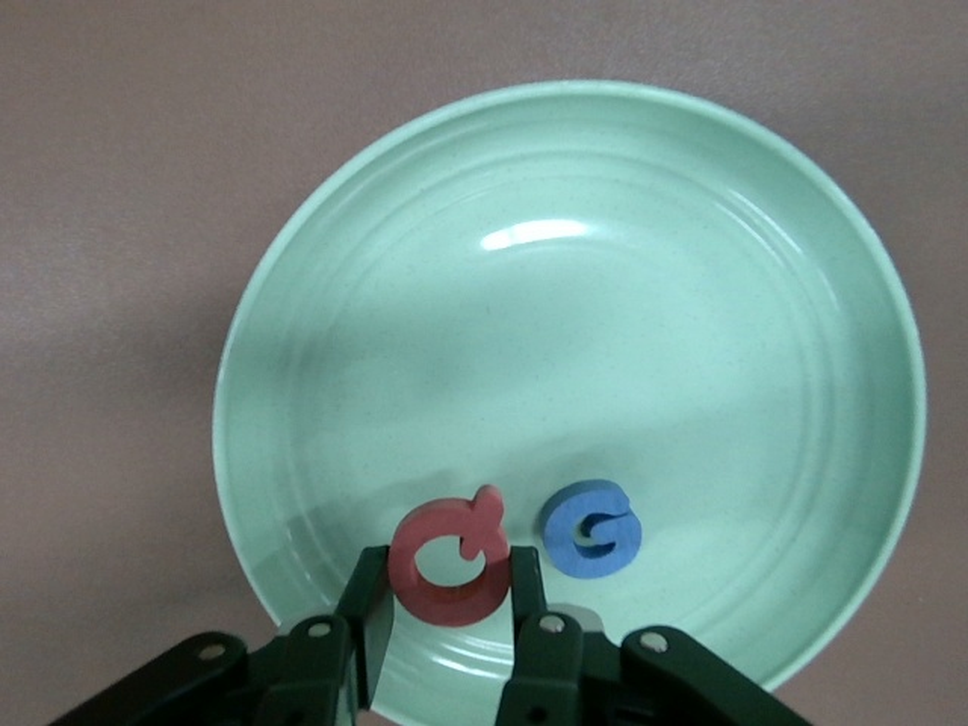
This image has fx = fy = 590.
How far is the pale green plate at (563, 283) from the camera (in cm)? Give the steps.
Actual size ≈ 18.7 cm
Opposite edges: (233, 323), (924, 415)
Size in the image = √((924 - 233)² + (415 - 323)²) = 697 px
Depth = focal length × actual size / size in the image = 590 × 18.7 / 697 = 15.8 cm
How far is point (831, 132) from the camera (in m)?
0.169
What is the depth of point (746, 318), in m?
0.176
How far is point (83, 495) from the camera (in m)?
0.190
